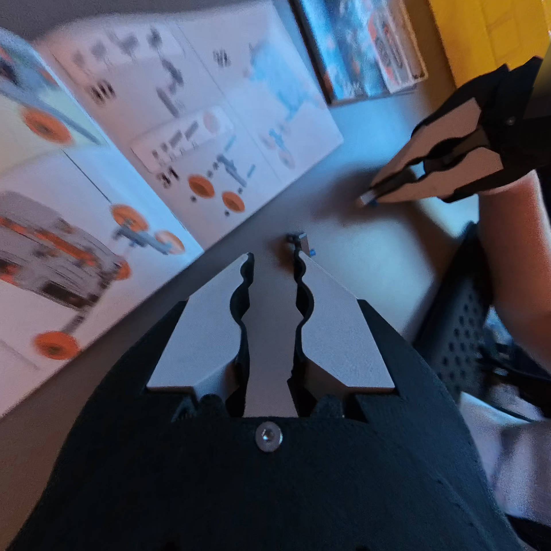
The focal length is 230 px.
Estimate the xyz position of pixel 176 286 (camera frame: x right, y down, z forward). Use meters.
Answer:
(-0.060, 0.007, 0.140)

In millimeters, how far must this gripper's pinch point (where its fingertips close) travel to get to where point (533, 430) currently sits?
449

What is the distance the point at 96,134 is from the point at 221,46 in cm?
11.6

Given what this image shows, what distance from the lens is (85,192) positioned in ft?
0.350

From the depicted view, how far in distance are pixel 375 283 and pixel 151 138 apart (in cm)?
22.2

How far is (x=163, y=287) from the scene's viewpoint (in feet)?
0.448

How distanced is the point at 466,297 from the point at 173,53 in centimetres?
38.2

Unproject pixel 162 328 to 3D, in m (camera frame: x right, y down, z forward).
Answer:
(-0.040, 0.019, 0.082)

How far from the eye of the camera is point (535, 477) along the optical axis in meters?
0.273

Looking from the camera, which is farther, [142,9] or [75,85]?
[142,9]

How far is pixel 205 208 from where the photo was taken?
0.148 meters

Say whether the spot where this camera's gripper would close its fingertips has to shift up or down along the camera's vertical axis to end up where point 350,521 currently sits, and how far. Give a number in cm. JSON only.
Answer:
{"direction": "down", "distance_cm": 5.6}

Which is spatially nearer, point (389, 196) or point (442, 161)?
point (389, 196)

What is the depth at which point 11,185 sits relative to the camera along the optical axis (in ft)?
0.312

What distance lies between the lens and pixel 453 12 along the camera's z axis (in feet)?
1.126

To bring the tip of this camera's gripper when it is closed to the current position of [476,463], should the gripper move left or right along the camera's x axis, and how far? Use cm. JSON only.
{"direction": "right", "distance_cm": 4.3}

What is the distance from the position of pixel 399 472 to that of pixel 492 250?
0.410 metres

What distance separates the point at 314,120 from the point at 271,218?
0.358ft

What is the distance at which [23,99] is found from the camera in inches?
3.87

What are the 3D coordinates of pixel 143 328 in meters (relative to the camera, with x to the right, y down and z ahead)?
(-0.074, 0.030, 0.130)

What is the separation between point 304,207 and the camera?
7.77 inches

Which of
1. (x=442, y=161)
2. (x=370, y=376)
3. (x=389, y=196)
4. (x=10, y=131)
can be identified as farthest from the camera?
(x=442, y=161)

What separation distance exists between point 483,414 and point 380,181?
404 mm

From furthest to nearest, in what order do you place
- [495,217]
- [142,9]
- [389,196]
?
1. [495,217]
2. [389,196]
3. [142,9]

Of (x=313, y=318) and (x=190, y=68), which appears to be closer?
(x=313, y=318)

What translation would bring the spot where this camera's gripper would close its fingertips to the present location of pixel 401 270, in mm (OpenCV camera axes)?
(146, 9, 113)

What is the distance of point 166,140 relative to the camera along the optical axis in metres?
0.137
